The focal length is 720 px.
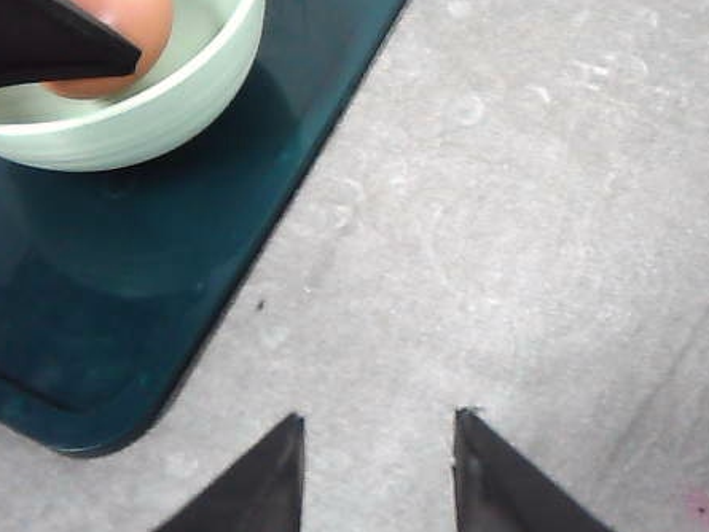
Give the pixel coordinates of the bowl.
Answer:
[164,74]

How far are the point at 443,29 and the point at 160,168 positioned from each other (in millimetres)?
136

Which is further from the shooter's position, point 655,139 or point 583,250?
point 655,139

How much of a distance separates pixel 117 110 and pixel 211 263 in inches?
2.68

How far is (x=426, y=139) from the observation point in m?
0.29

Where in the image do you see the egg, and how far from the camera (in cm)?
(110, 16), 24.2 cm

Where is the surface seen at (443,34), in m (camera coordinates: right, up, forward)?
(0.039, 0.101, 0.314)

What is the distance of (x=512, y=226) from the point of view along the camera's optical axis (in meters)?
0.27

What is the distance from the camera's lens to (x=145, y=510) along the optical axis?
229 millimetres

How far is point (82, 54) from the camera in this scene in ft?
0.75

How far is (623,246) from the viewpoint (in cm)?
26.3

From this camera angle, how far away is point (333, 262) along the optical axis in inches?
10.47

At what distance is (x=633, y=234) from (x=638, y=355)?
0.156 feet

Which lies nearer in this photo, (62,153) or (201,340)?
(62,153)

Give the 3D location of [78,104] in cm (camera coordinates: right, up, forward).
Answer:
(-10.7, 6.3, 28.6)

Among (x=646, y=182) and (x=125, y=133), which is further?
(x=646, y=182)

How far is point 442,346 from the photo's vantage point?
0.25 meters

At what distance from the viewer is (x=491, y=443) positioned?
0.361ft

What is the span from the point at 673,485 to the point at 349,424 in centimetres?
10.4

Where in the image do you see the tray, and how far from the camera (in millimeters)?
(94, 282), 262 millimeters
